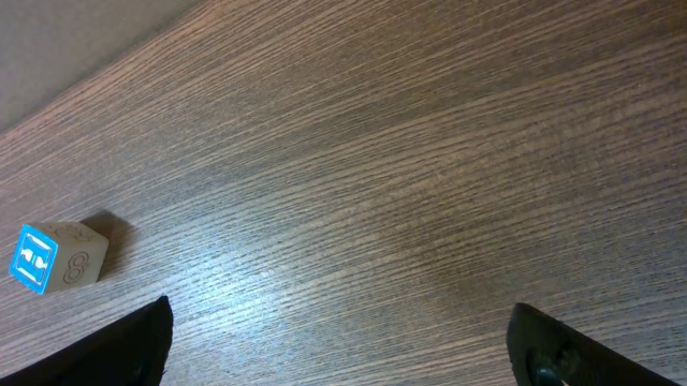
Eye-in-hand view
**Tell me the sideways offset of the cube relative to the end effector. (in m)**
0.146 m to the left

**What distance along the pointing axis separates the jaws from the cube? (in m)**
0.073 m

